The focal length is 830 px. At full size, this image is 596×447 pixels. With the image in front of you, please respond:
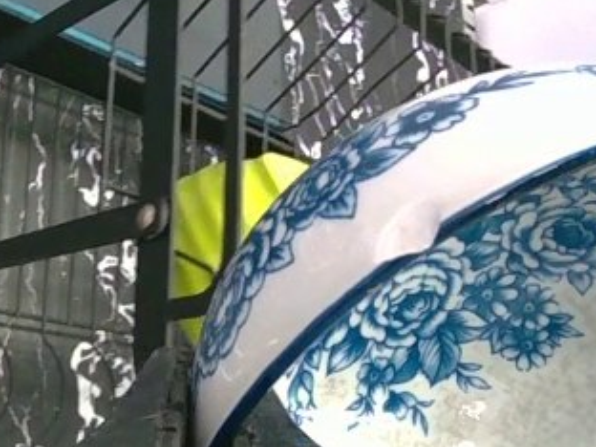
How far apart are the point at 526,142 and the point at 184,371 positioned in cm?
5.9

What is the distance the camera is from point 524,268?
6.49 inches

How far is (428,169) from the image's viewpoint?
0.103m

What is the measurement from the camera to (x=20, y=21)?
1.461ft

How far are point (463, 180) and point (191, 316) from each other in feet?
0.546

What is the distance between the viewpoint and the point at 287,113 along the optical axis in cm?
72.8

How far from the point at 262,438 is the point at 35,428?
16.51 inches

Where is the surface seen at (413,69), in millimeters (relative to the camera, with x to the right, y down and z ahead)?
(123, -165, 915)

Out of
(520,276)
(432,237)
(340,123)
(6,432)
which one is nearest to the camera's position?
(432,237)

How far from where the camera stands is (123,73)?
51.0 centimetres

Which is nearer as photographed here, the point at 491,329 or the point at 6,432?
the point at 491,329

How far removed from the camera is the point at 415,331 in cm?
16.9

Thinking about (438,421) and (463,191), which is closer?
(463,191)

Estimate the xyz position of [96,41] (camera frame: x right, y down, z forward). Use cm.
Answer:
(-12.8, -11.5, 51.9)

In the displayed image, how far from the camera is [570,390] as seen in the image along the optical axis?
0.174m

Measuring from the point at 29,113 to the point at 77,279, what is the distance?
11.1cm

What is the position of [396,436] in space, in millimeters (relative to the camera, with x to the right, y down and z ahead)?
(20, 44, 171)

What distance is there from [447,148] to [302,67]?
0.670 meters

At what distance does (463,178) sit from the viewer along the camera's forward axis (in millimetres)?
100

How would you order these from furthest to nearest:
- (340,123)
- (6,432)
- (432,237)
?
(340,123) → (6,432) → (432,237)

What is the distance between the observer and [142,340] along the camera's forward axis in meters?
0.256

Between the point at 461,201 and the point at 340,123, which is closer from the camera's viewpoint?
the point at 461,201
